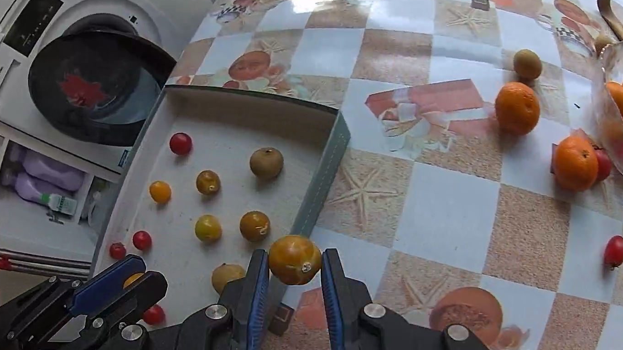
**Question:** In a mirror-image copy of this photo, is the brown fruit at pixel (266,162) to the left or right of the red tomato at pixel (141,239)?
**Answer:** left

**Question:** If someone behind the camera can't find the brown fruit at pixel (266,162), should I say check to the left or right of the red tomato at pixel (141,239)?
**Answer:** right

